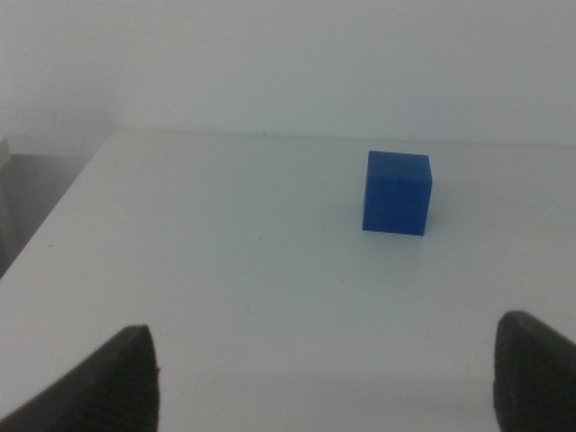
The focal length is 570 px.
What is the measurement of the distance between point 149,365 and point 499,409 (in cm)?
7.1

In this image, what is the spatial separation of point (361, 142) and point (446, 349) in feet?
1.063

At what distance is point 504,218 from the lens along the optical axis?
488 millimetres

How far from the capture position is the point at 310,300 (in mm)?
393

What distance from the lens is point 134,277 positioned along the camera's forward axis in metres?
0.417

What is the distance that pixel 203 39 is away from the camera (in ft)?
1.956

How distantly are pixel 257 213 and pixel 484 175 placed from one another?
0.773 feet

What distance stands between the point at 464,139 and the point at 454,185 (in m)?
0.110

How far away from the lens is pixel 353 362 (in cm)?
34.3

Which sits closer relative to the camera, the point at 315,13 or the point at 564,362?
the point at 564,362

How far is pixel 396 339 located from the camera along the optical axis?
35.8 cm

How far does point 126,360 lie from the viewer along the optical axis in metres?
0.101

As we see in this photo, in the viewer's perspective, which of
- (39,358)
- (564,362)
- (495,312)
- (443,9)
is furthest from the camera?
(443,9)

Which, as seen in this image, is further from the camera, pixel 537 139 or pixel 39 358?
pixel 537 139

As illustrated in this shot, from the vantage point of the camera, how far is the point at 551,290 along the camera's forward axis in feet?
1.314

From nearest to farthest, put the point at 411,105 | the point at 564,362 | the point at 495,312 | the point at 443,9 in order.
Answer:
1. the point at 564,362
2. the point at 495,312
3. the point at 443,9
4. the point at 411,105

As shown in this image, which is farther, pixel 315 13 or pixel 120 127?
pixel 120 127

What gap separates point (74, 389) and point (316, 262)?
0.347 meters

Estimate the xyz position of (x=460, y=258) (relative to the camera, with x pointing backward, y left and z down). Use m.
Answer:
(-0.436, -0.134, 0.033)

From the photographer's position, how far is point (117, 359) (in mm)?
99

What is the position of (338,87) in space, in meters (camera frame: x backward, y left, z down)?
(-0.611, -0.054, -0.138)

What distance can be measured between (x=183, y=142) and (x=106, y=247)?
0.205m

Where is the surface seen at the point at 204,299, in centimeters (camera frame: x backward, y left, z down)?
(-39.5, 5.7, 5.7)
